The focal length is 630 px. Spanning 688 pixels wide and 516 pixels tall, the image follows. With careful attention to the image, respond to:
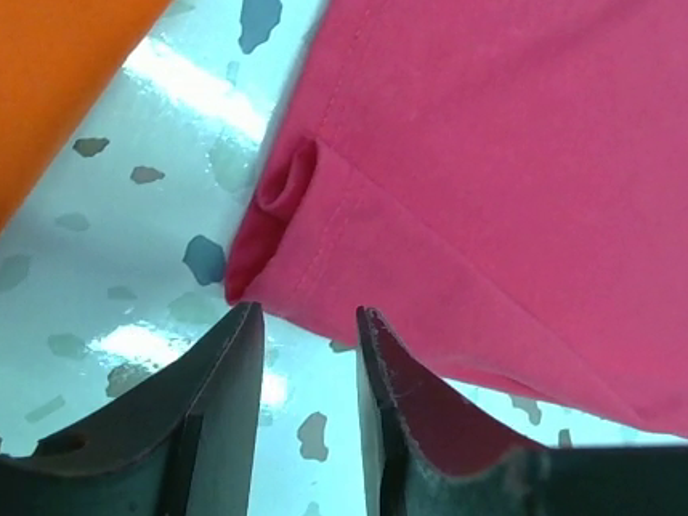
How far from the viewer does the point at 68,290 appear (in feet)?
0.558

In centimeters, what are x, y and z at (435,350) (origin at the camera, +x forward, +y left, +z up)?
(22.4, -3.2, -3.2)

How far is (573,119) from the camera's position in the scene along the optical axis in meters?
0.241

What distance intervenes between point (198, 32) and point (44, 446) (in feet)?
0.421

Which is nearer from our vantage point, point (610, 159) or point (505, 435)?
point (505, 435)

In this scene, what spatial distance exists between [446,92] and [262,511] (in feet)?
0.510

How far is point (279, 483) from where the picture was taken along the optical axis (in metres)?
0.217

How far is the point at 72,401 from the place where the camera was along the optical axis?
0.178 metres

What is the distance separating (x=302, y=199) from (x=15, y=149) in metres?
0.081

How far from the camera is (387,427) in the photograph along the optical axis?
0.267ft

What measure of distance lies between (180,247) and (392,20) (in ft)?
0.317

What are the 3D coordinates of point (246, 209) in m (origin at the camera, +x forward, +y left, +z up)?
(0.188, 0.030, 0.015)

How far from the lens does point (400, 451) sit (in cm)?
7.1

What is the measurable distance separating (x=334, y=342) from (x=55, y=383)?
0.284 feet

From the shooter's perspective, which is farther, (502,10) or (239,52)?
(502,10)

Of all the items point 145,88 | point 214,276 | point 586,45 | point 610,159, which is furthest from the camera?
point 610,159

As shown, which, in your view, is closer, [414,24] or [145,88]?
[145,88]

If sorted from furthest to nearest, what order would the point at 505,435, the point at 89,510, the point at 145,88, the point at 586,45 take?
1. the point at 586,45
2. the point at 145,88
3. the point at 505,435
4. the point at 89,510

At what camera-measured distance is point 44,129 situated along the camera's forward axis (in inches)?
5.14

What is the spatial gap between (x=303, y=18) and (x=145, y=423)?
0.452 ft

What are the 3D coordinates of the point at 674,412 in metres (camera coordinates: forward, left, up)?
(0.321, -0.167, -0.078)

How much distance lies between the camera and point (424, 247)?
21.8cm

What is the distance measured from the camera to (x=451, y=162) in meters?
0.219
